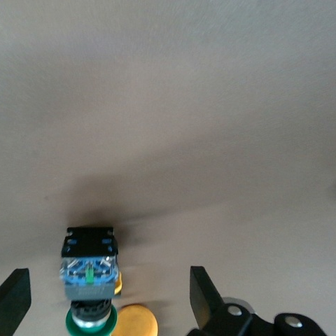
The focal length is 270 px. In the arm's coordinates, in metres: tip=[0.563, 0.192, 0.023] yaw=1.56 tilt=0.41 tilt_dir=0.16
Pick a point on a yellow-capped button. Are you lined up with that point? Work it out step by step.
Yellow-capped button: pixel (136, 320)
Where the gripper would land: (111, 266)
Offset right in the picture ≈ 0.017 m
Offset up in the picture ≈ -0.078 m
Picture right, in the arm's axes = (cos(yaw), sin(yaw)) = (cos(1.56), sin(1.56)) = (0.011, 1.000)
Picture up, in the arm's axes = (-sin(yaw), cos(yaw)) = (-1.000, 0.011)
Move = offset right × picture right + offset up × picture up = 0.017 × (0.011, 1.000) + (-0.078) × (-1.000, 0.011) = (0.078, 0.016) m
Goal = tip + move = (0.563, 0.192) + (0.078, 0.016) = (0.641, 0.208) m
Distance to move = √(0.078² + 0.016²) = 0.080 m
Lined up (within 0.02 m)? 0.080 ≥ 0.02, so no
